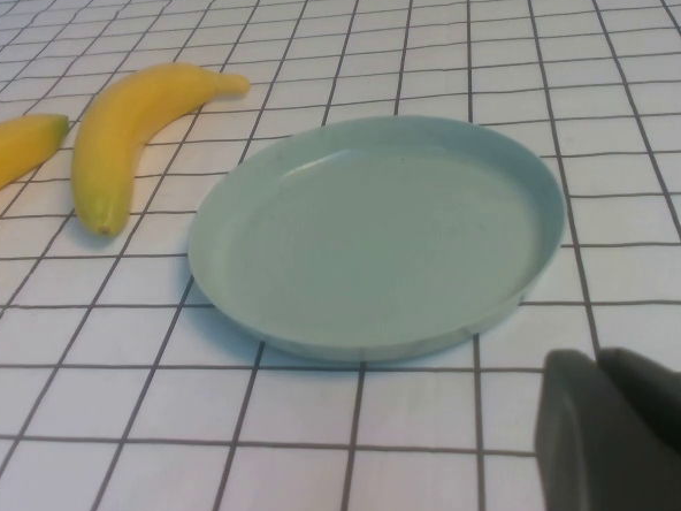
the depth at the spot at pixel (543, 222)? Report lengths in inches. Roughly 14.0 inches
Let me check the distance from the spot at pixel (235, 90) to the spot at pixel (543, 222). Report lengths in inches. Roughly 10.4 inches
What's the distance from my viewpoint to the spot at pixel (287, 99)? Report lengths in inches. Roughly 20.2 inches
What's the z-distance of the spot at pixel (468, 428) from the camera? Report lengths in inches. Roughly 10.7 inches
